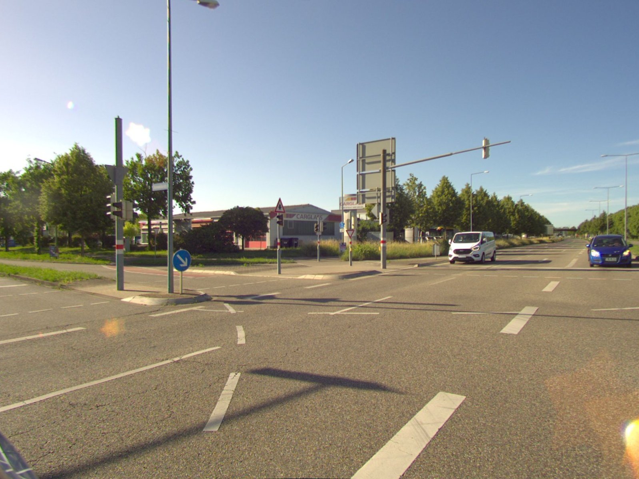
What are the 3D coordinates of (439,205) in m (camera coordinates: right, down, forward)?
(16.99, -4.69, 57.22)

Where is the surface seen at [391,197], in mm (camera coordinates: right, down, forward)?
(3843, -2156, 21348)

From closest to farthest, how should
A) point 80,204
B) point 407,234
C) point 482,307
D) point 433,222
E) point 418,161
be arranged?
point 482,307, point 418,161, point 80,204, point 433,222, point 407,234

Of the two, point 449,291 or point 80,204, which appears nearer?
point 449,291

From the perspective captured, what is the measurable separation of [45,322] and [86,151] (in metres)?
31.4

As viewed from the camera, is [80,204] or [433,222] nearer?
[80,204]

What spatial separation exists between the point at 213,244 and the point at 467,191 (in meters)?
47.6

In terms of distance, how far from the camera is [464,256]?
78.6 feet

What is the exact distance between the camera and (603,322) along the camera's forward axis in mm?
7349

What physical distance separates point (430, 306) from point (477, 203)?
64256 millimetres

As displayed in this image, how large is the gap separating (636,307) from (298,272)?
14275mm

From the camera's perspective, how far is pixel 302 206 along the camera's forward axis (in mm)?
53710

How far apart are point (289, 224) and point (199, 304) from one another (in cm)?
3955

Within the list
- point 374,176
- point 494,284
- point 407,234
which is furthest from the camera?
point 407,234

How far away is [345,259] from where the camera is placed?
32092 mm

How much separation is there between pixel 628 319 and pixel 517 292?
13.0 ft

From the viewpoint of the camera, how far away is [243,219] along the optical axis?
1524 inches

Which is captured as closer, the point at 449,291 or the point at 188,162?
the point at 449,291

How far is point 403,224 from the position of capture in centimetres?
4209

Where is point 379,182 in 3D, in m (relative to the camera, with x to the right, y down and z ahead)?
(3.27, -3.04, 21.90)

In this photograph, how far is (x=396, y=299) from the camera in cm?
1044

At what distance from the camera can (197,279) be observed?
59.0ft

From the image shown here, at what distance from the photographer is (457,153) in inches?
751
